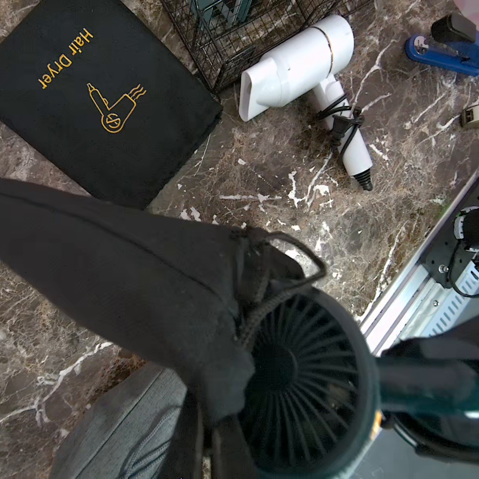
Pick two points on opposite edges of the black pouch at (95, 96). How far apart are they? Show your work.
Real span ≈ 20.4 cm
Edge pixels: (44, 156), (151, 33)
Apparent span = sqrt((151 - 44)^2 + (156 - 33)^2) = 163 px
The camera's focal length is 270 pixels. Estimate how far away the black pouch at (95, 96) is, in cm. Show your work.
Depth = focal length * real span / apparent span = 270 * 20.4 / 163 = 33.8 cm
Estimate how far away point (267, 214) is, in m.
0.39
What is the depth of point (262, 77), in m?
0.33
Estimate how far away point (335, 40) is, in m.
0.34
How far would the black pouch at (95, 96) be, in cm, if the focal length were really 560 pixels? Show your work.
Depth = focal length * real span / apparent span = 560 * 20.4 / 163 = 70.1 cm
